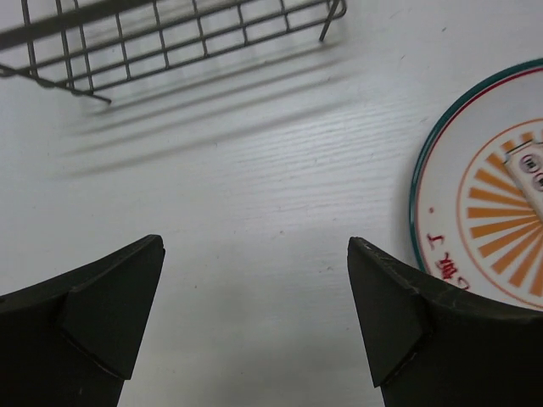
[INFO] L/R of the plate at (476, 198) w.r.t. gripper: right
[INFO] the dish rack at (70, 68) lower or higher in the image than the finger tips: higher
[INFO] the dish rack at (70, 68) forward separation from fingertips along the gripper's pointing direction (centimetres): 16.8
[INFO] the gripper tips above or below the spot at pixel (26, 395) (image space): above
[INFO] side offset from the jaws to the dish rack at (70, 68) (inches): left 5.9
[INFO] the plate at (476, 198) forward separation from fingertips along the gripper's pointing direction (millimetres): 64
